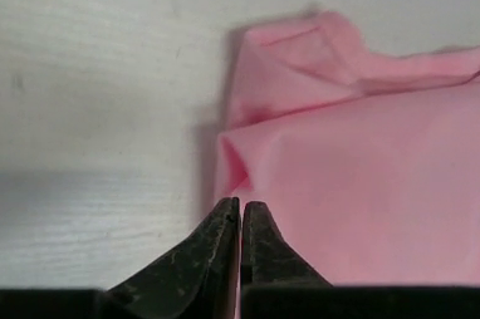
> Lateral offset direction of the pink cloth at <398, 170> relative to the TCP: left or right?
Right
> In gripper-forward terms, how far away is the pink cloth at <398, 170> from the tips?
0.073 m
